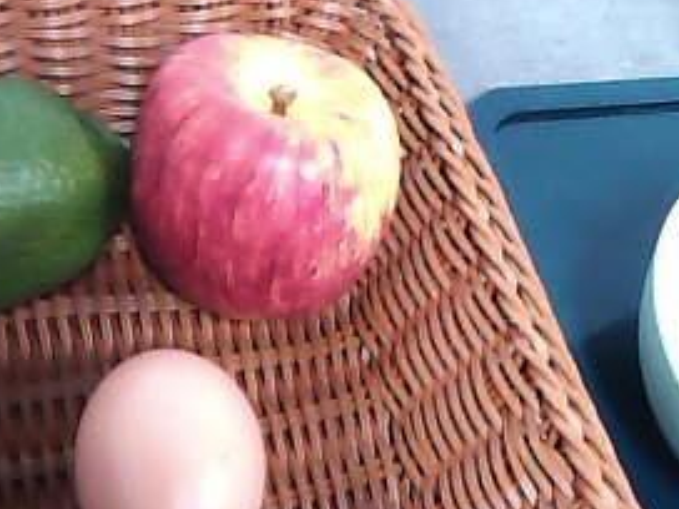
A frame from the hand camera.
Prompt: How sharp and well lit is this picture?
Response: It is brightly lit but somewhat soft and grainy, with a few highlights looking washed out.

Prompt: Confirm or deny: the apple at [268, 170] is wider than 40 mm.
Response: Yes.

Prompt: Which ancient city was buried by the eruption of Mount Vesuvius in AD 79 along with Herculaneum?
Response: Pompeii was buried along with Herculaneum in that eruption.

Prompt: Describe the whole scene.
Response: A red and yellow apple, a pinkish-brown egg and part of a green item resembling an avocado rest on a brown woven wicker surface. To the right, a dark blue tray holds a pale rounded dish that is mostly out of frame.

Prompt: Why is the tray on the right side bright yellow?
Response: The tray on the right is not yellow; it is dark blue.

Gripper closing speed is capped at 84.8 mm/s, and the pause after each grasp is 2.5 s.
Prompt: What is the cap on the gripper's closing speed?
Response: 84.8 mm/s

